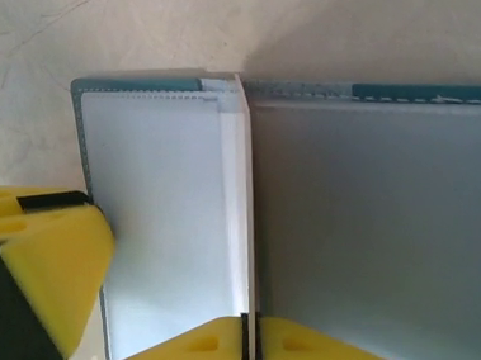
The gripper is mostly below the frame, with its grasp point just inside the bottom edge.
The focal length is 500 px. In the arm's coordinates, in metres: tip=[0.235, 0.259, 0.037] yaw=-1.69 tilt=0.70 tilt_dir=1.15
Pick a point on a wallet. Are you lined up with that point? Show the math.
Wallet: pixel (415, 232)
Where the gripper would land if lowered straight down: (330, 281)
Error right in the image ~ 0.019 m
Error up in the image ~ 0.017 m
Image right, in the arm's axes = (cos(yaw), sin(yaw)) = (cos(-1.69), sin(-1.69)) = (-0.119, -0.993)
Image up, in the arm's axes = (-sin(yaw), cos(yaw)) = (0.993, -0.119)
Move = error right * image right + error up * image up = 0.019 * (-0.119, -0.993) + 0.017 * (0.993, -0.119) = (0.015, -0.021) m
Goal = tip + move = (0.235, 0.259) + (0.015, -0.021) = (0.250, 0.238) m
Distance to move = sqrt(0.015**2 + (-0.021)**2) = 0.026 m
Lined up (within 0.02 m)? 0.026 >= 0.02, so no
